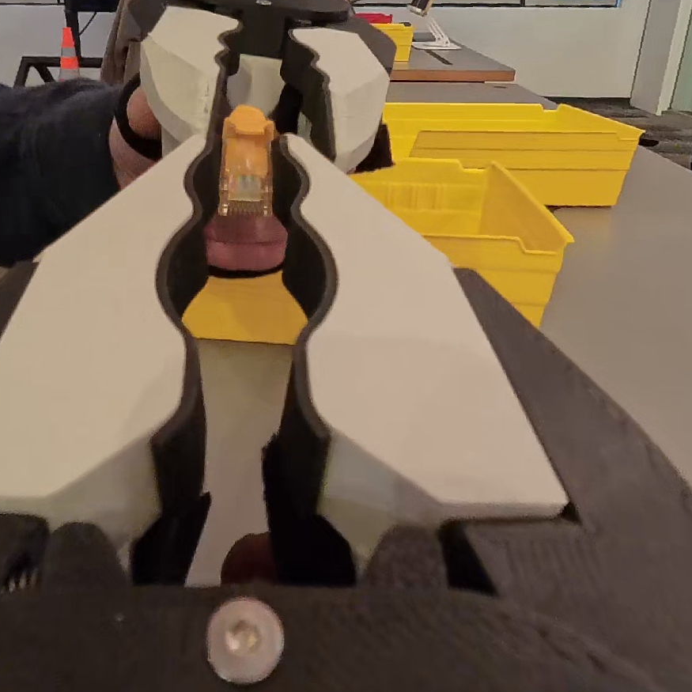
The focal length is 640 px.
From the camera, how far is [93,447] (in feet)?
0.227

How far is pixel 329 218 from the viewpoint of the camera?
0.104 m

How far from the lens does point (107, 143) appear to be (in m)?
0.317

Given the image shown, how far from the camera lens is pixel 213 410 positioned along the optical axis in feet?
1.405

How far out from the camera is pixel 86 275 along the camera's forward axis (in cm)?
8.7

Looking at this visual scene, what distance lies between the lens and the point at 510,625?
2.36 inches

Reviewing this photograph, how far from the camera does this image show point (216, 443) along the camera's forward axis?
402mm

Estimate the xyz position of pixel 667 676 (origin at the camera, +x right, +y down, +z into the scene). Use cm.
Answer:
(2.4, 2.5, 6.4)

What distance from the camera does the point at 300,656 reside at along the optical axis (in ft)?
0.183

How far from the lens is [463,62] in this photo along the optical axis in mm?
1993

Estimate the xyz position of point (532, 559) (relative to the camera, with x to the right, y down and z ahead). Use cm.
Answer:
(1.6, 1.8, 6.9)

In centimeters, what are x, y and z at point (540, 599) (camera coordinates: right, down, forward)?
(1.6, 2.1, 6.6)
